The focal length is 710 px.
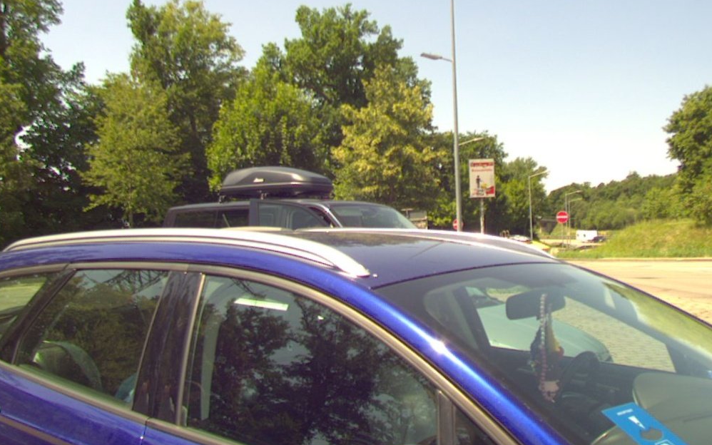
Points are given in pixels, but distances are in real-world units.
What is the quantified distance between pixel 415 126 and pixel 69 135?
2395cm

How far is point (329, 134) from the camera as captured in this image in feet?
226

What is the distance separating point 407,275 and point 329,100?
228 ft

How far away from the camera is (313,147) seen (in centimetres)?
3585

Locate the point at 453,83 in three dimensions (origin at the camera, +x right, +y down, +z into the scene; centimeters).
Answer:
(371, -514, 2727)

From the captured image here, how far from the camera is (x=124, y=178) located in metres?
32.3

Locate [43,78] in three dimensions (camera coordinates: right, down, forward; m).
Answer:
(-16.33, -7.36, 37.10)

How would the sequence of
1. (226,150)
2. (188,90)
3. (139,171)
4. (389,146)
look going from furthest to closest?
(188,90), (226,150), (139,171), (389,146)

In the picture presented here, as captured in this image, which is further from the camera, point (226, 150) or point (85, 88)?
point (85, 88)

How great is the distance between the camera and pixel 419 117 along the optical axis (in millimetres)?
24450

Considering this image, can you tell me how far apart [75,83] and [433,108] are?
2766 cm

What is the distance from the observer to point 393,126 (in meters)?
24.0

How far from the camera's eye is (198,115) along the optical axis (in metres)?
49.3

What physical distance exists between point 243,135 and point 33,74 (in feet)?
38.1

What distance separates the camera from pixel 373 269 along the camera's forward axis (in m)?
2.56

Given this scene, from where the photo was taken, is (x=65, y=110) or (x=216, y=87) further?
(x=216, y=87)

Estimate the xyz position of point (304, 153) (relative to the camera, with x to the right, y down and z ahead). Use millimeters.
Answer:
(-2560, -3331, 35540)

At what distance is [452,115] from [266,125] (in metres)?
11.5

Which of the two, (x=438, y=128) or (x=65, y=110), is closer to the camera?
(x=438, y=128)

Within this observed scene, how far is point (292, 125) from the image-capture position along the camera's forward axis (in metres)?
35.7

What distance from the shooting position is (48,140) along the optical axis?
38.0 metres

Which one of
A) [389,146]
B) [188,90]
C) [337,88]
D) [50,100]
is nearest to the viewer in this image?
[389,146]

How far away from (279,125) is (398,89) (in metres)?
11.6
